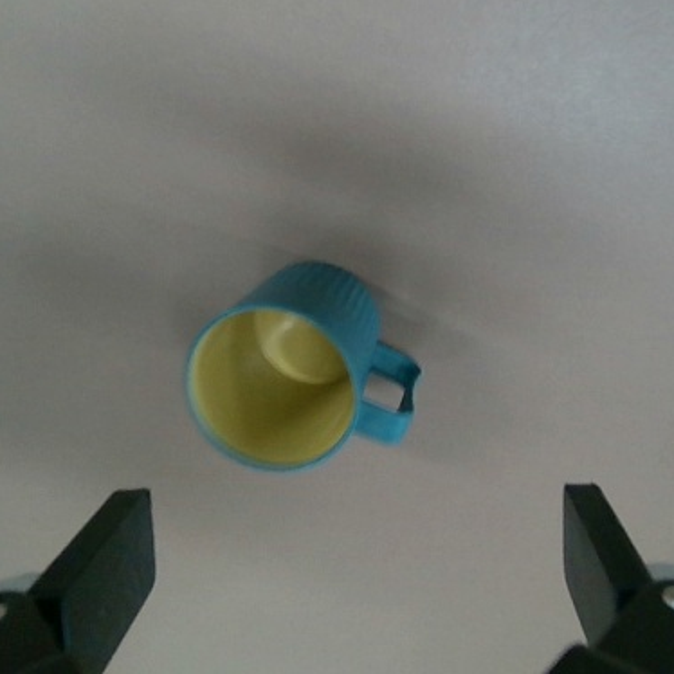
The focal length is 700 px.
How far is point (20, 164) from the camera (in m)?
0.41
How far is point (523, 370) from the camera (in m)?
0.41
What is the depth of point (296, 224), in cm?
40.2
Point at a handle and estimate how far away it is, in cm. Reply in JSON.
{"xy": [386, 426], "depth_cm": 37.1}
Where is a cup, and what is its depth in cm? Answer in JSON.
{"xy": [282, 366], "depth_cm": 41.3}
